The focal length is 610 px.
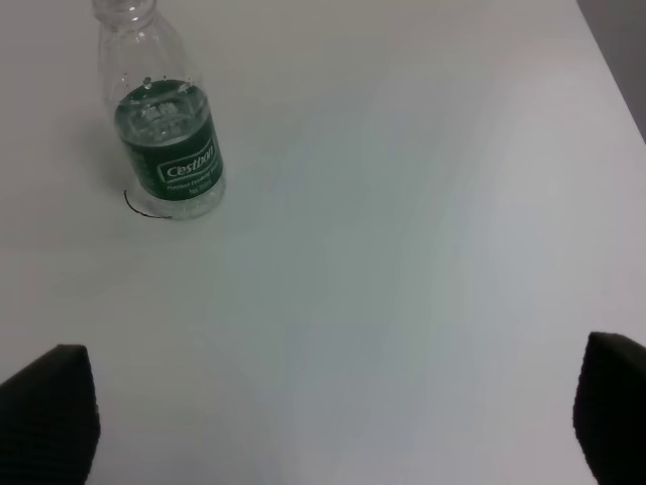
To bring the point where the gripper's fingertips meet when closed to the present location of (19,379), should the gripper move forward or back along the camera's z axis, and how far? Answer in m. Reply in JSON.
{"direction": "back", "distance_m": 0.019}

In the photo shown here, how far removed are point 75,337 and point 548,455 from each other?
11.34 inches

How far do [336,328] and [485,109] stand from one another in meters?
0.24

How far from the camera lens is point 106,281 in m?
0.41

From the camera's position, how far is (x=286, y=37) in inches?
22.48

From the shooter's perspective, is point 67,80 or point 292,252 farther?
point 67,80

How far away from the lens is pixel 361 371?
368 mm

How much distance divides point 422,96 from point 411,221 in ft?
0.45

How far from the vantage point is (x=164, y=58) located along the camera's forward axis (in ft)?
1.14

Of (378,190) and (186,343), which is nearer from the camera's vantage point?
(186,343)

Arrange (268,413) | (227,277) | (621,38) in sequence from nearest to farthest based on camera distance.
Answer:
(268,413)
(227,277)
(621,38)

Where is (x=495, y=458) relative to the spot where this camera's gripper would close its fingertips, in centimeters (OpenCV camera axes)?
(9.1, 8.5, 21.7)

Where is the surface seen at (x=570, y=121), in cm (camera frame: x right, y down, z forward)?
(20.3, -10.1, 49.9)

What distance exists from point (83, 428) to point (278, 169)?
0.37 meters

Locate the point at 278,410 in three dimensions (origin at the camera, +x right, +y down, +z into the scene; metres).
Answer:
(-0.025, 0.095, 0.354)

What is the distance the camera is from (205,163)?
40.5 centimetres

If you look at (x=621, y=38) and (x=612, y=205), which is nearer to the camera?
(x=612, y=205)

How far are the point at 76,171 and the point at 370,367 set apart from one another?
27.3cm

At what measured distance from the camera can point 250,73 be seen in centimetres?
54.1

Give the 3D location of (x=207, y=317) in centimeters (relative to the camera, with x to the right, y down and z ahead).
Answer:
(-7.3, 4.6, 39.1)

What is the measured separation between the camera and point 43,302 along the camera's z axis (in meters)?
0.40

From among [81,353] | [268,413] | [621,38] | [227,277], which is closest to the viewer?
[81,353]

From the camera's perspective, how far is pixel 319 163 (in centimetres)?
47.4

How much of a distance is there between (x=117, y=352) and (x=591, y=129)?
39.5 centimetres

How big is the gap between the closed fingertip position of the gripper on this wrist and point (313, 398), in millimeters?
245

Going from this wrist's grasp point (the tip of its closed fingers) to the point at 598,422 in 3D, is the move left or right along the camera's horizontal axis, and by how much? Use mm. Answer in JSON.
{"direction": "right", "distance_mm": 47}

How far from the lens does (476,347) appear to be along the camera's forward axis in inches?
14.85
